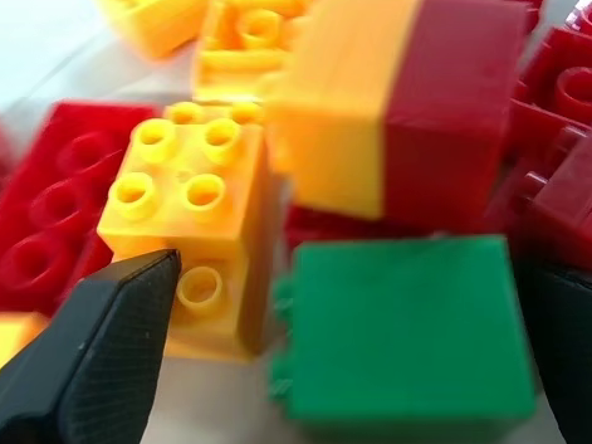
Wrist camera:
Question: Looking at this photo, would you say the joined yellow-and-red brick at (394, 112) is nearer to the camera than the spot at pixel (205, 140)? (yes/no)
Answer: yes

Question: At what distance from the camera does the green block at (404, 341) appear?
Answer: 3.2 inches

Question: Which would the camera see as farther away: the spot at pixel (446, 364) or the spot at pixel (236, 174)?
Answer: the spot at pixel (236, 174)

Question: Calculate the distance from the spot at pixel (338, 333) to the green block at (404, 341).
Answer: 0.4 inches

